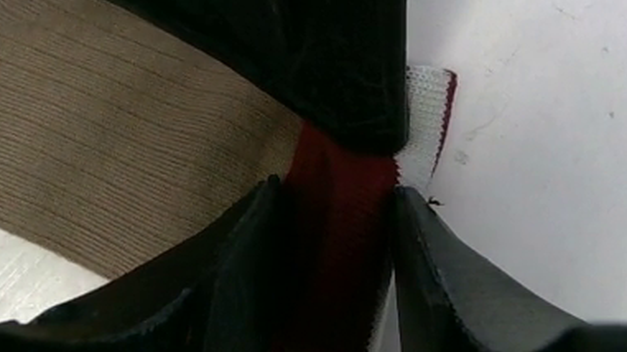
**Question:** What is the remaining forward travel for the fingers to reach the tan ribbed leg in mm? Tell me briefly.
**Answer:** Roughly 21 millimetres ahead of the tips.

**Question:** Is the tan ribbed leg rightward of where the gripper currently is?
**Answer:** no

